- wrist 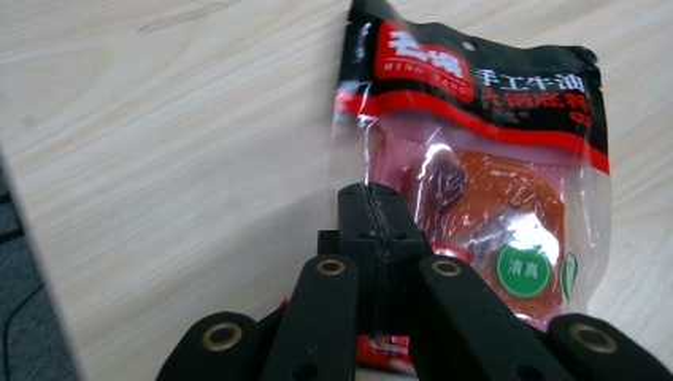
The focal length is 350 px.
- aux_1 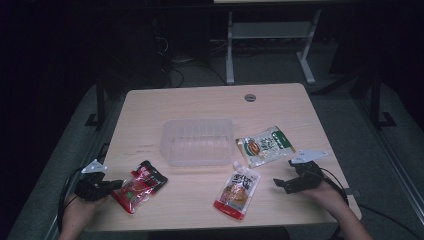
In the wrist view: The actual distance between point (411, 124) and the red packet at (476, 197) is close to 1.4 inches.
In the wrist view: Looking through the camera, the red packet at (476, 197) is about 4.6 inches away.
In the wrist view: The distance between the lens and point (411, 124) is 5.0 inches.
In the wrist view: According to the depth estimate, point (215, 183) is 5.3 inches from the camera.
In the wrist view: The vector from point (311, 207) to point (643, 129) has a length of 6.3 inches.
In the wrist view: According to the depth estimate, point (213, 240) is 5.0 inches from the camera.
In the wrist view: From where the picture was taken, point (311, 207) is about 5.3 inches away.
